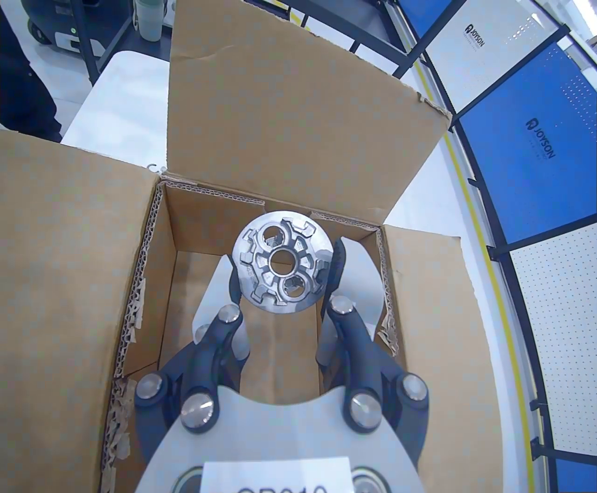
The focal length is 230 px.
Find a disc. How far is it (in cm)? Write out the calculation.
Location: (260, 255)
Endpoints: (270, 312), (291, 211)
Apparent size = sqrt((291 - 270)**2 + (312 - 211)**2) = 103 px
Physical size ~ 5.4 cm
Distance from the camera = focal length * physical size / apparent size = 230 * 5.4 / 103 = 12.1 cm
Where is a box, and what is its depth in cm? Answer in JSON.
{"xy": [289, 117], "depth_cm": 16.6}
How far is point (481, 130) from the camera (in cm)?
203.7
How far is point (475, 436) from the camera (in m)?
0.204
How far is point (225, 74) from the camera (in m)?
0.140
